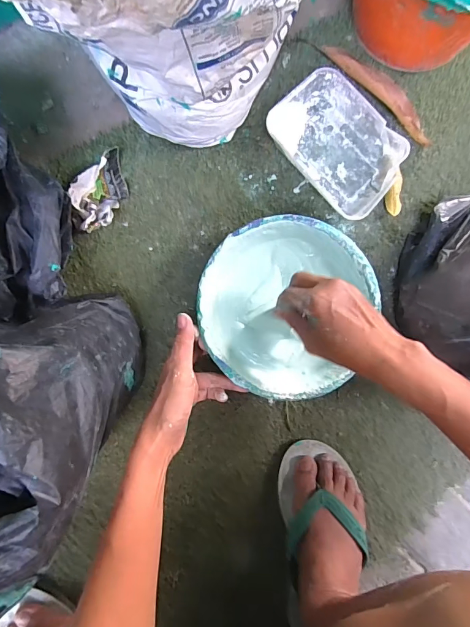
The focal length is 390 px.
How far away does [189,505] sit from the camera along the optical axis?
1.593 ft

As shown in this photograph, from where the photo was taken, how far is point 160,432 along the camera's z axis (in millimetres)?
350

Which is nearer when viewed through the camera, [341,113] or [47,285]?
[47,285]

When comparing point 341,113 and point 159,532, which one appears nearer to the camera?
point 159,532

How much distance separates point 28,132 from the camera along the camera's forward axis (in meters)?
0.484

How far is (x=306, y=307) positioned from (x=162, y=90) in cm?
26.3

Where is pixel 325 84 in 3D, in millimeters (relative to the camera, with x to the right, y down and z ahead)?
(114, -289, 497)

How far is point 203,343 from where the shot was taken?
424 millimetres

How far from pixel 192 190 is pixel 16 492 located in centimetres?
36.9

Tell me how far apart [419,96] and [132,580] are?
63.1 centimetres

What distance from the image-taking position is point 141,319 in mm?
493

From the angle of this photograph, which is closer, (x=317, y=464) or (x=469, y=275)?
(x=469, y=275)

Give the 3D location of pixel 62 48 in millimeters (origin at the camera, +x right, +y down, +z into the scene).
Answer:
(-216, -330, 494)

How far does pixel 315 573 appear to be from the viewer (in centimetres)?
44.0

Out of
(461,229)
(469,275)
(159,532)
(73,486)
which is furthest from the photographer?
(461,229)

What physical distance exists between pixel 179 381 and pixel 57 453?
11.3cm

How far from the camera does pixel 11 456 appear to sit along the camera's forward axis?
257mm

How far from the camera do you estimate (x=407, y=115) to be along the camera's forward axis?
496 mm

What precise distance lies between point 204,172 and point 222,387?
26.8 cm

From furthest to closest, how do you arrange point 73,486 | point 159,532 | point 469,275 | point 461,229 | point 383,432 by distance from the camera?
point 383,432, point 461,229, point 469,275, point 159,532, point 73,486

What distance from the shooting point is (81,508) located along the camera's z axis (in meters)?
0.481

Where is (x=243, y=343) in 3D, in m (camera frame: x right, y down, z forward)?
(0.010, 0.035, 0.457)

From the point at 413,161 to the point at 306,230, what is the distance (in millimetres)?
197
